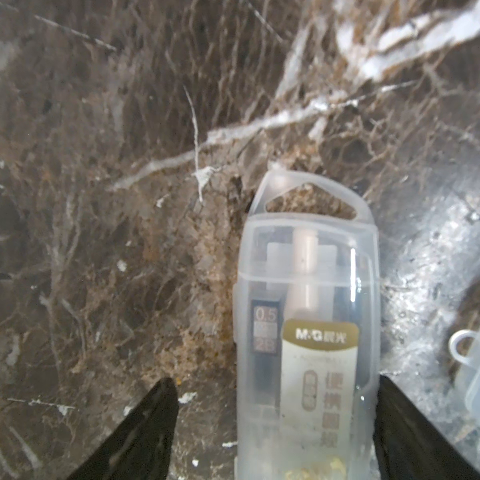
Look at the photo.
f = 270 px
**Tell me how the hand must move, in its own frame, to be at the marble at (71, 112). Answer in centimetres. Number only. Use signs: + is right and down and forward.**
(-7.1, -8.3, 4.1)

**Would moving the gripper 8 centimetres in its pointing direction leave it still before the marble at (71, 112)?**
no

